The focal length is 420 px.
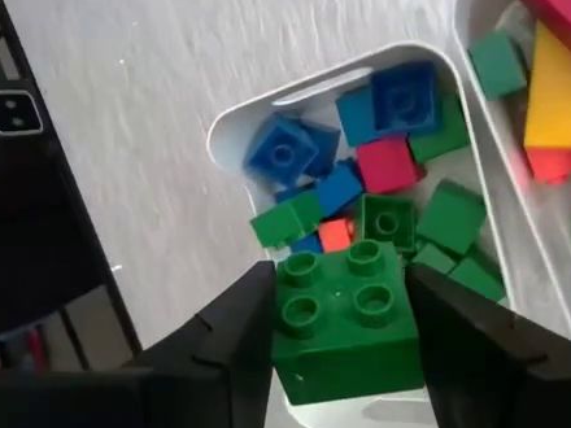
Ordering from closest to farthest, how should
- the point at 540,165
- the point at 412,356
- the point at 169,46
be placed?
1. the point at 412,356
2. the point at 540,165
3. the point at 169,46

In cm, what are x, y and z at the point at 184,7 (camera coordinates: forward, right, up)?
(32.5, -7.7, 15.9)

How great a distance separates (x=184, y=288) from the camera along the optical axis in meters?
0.398

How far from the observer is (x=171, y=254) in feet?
1.297

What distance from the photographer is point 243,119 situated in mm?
245

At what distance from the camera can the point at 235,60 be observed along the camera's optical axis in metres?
0.313

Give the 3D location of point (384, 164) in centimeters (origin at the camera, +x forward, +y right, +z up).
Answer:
(23.9, 5.7, 2.8)

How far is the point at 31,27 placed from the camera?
0.424m

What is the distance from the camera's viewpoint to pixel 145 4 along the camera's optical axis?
1.125ft

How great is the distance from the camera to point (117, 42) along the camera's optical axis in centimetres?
36.8

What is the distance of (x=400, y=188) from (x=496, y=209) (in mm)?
72

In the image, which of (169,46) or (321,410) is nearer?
(321,410)

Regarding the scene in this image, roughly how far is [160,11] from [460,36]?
26.0 centimetres

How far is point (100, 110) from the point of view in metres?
0.400

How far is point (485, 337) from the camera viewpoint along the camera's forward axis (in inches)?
2.56

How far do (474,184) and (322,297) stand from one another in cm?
18.1

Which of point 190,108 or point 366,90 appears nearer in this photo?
point 366,90

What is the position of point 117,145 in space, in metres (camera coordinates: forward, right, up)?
(0.399, -0.157, 0.064)

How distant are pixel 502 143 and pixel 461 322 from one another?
0.388ft

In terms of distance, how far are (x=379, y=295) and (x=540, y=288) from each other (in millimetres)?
116

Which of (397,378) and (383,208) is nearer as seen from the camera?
(397,378)

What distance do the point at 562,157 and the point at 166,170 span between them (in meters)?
0.297

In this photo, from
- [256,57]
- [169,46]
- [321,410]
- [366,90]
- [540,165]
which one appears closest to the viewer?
[540,165]
